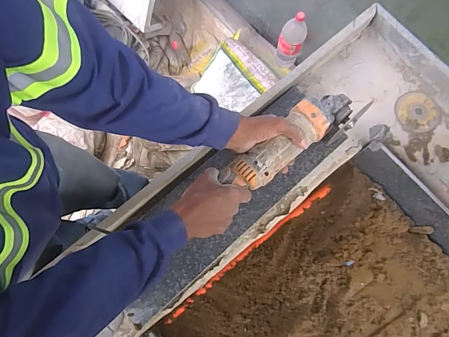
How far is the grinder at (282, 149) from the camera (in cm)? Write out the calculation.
Edges: (222, 184), (349, 97)
Real span ~ 27.2 cm
Apparent span = sqrt((349 - 222)**2 + (184 - 97)**2) = 154 px
Focal length ~ 320 px
Distance = focal length * real span / apparent span = 320 * 27.2 / 154 = 56.5 cm
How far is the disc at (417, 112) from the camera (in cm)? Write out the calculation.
Edges: (394, 112), (440, 112)
Real span ~ 9.4 cm
Apparent span = 440 - 394 = 46 px
Distance = focal length * real span / apparent span = 320 * 9.4 / 46 = 65.4 cm
